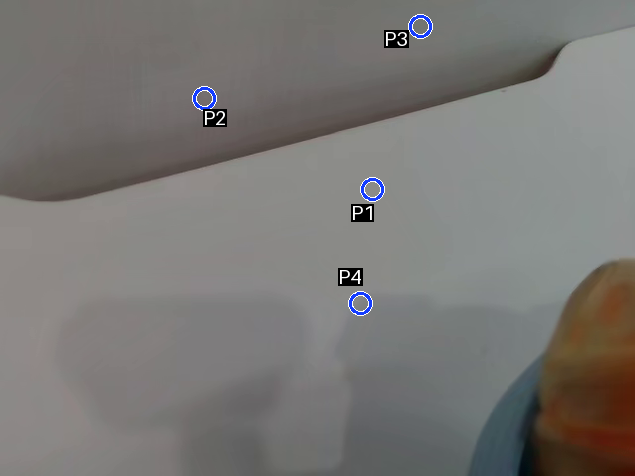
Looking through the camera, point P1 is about 32.9 centimeters away.
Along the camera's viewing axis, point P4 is 29.1 centimeters out.
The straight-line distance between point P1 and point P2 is 10.0 centimeters.
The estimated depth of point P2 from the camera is 30.7 centimeters.
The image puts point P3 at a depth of 33.5 centimeters.
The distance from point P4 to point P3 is 15.9 centimeters.
